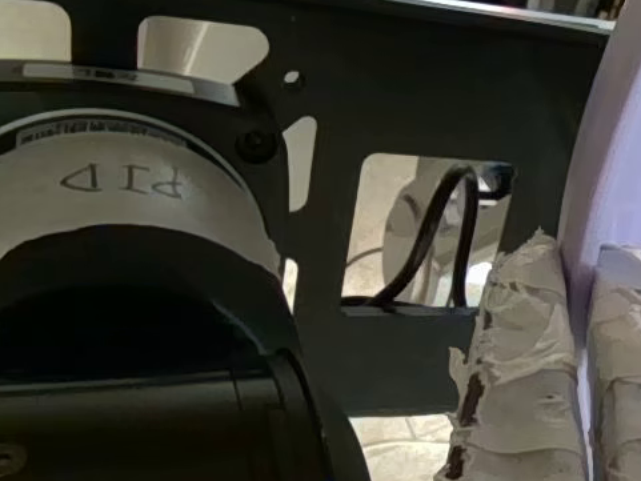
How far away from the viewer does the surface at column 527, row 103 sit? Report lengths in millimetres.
Roughly 280 millimetres.
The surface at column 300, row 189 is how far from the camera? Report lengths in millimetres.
That's 281 millimetres.
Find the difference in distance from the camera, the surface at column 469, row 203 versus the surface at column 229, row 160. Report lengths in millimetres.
Just about 47 millimetres.
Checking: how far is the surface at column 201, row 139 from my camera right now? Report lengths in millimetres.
It's 249 millimetres away.
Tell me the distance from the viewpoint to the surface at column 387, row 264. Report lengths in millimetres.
316 millimetres or so.
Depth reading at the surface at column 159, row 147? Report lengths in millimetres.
Approximately 231 millimetres.
